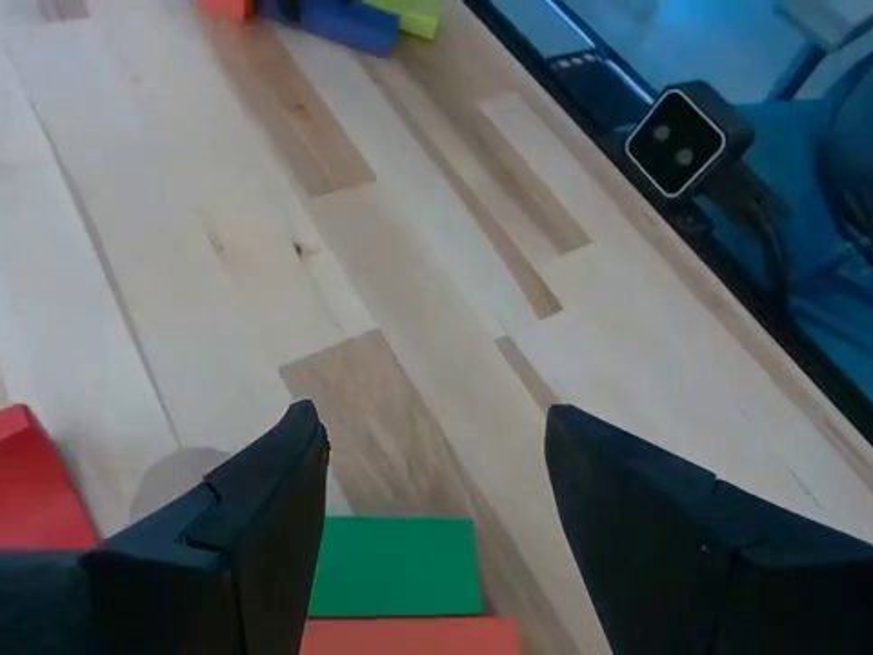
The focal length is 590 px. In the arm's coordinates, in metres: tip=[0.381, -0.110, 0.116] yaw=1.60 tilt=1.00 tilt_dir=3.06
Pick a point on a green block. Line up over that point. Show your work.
Green block: pixel (395, 564)
Where the gripper would land: (369, 569)
Offset right in the picture ~ 0.008 m
Offset up in the picture ~ 0.002 m
Picture right, in the arm's axes = (cos(yaw), sin(yaw)) = (cos(1.60), sin(1.60)) = (-0.029, 1.000)
Picture up, in the arm's axes = (-sin(yaw), cos(yaw)) = (-1.000, -0.029)
Move = offset right * picture right + offset up * picture up = 0.008 * (-0.029, 1.000) + 0.002 * (-1.000, -0.029) = (-0.002, 0.008) m
New position = tip + move = (0.381, -0.110) + (-0.002, 0.008) = (0.379, -0.102) m
Distance to move = sqrt((-0.002)**2 + 0.008**2) = 0.008 m
Lined up before moving (within 0.02 m)? 0.008 < 0.02, so yes
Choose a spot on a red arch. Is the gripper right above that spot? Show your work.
Red arch: pixel (2, 483)
Where the gripper would land: (369, 569)
Offset right in the picture ~ -0.109 m
Offset up in the picture ~ 0.016 m
Picture right, in the arm's axes = (cos(yaw), sin(yaw)) = (cos(1.60), sin(1.60)) = (-0.029, 1.000)
Picture up, in the arm's axes = (-sin(yaw), cos(yaw)) = (-1.000, -0.029)
Move = offset right * picture right + offset up * picture up = -0.109 * (-0.029, 1.000) + 0.016 * (-1.000, -0.029) = (-0.013, -0.109) m
New position = tip + move = (0.381, -0.110) + (-0.013, -0.109) = (0.368, -0.219) m
Distance to move = sqrt((-0.013)**2 + (-0.109)**2) = 0.110 m
Lined up (within 0.02 m)? 0.110 >= 0.02, so no
